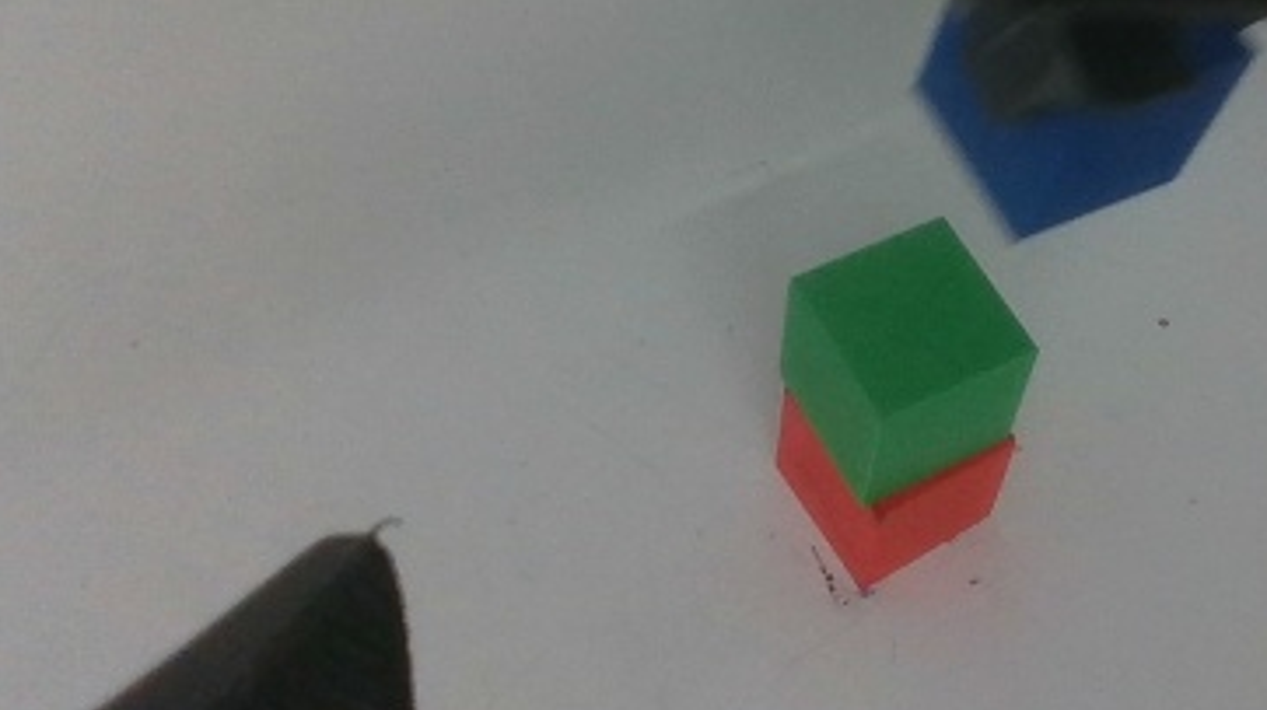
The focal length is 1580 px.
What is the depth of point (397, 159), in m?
0.57
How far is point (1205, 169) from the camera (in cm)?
58.9
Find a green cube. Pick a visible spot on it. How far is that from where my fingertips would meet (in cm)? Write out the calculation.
Where the fingertips would meet: pixel (903, 619), depth ~ 11.9 cm
Green cube: pixel (911, 355), depth ~ 41.4 cm
Forward = object depth - fingertip depth = 41.4 - 11.9 = 29.5 cm
Right of the fingertips ~ 1.1 cm
Down from the fingertips ~ 0.2 cm
Distance = sqrt(forward**2 + right**2 + down**2) = sqrt(29.5**2 + 1.1**2 + 0.2**2) = 29.5 cm
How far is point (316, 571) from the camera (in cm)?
10.7
